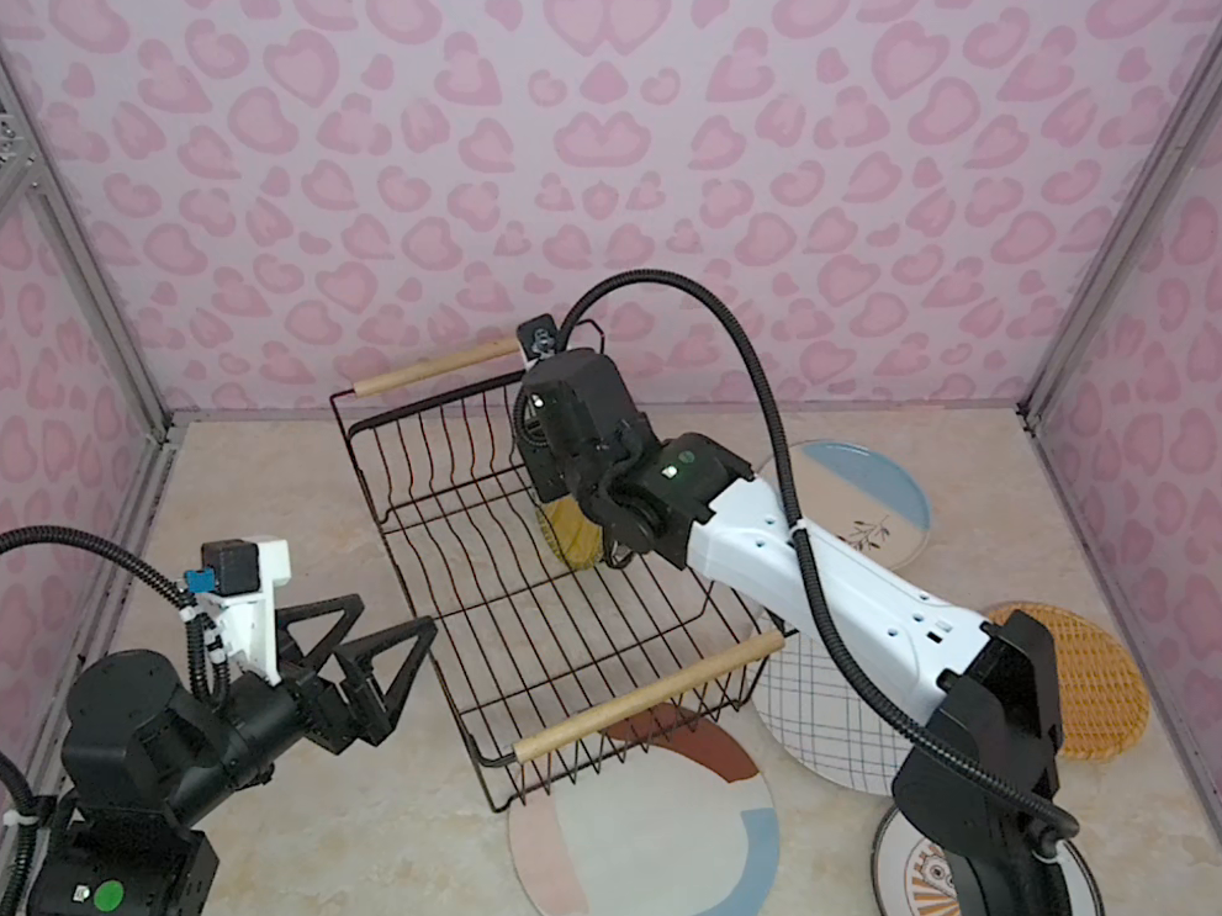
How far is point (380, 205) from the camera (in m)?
1.03
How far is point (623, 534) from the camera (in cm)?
62.3
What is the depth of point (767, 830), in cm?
88.0
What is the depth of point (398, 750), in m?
0.93
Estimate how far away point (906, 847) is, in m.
0.86
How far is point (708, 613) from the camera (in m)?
0.98
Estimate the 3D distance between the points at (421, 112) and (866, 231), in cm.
52.1
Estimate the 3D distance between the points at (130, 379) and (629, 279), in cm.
78.4
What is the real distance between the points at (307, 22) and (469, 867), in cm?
81.8
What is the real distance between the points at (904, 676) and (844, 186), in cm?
68.0
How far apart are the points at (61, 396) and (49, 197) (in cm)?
21.9
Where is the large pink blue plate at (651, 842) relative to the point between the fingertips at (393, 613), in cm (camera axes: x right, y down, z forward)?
20.9, 24.5, 20.8
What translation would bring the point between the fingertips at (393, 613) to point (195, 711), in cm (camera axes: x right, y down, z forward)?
-9.5, 4.1, -12.7
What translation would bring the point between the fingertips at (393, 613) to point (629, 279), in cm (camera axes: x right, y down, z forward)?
17.1, -24.3, 1.0
